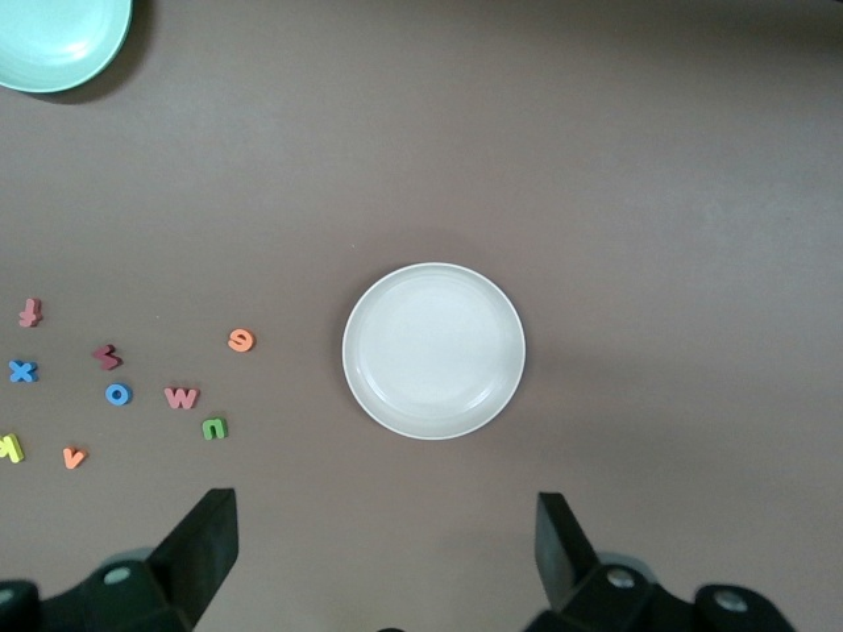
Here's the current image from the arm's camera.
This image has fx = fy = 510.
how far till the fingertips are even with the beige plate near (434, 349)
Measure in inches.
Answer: 16.1 inches
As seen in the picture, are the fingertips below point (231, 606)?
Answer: No
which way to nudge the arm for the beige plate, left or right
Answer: Right
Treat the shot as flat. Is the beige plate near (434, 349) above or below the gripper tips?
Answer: Above
